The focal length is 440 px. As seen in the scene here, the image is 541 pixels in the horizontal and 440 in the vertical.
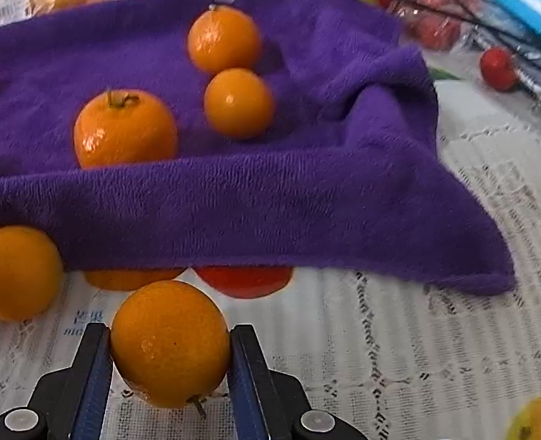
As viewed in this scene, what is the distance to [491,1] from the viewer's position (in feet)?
0.955

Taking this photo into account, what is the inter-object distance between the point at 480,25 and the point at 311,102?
15.1cm

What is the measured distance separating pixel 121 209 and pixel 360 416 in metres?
0.104

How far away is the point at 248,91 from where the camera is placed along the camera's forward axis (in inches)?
7.52

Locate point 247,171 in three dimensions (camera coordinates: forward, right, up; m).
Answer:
(0.142, -0.007, 0.016)

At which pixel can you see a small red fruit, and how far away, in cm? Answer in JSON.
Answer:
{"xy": [498, 68], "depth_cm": 24.4}

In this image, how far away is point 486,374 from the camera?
130 mm

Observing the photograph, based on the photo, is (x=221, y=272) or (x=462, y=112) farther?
(x=462, y=112)

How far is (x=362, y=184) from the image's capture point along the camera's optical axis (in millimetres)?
144

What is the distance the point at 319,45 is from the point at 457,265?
0.145 m

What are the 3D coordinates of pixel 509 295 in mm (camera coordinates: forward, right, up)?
(150, 93, -27)

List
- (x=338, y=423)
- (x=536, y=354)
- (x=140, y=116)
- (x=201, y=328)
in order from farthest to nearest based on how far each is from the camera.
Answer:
1. (x=140, y=116)
2. (x=536, y=354)
3. (x=201, y=328)
4. (x=338, y=423)

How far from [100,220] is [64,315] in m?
0.038

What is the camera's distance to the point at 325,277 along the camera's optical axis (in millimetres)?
158

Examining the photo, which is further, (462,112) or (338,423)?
(462,112)

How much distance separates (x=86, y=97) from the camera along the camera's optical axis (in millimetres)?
245

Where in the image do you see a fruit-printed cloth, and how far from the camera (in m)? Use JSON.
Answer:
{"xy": [414, 383], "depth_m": 0.130}

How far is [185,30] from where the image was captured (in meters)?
0.290

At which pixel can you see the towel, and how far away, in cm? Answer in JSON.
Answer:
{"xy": [306, 196], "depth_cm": 14.5}

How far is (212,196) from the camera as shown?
145mm
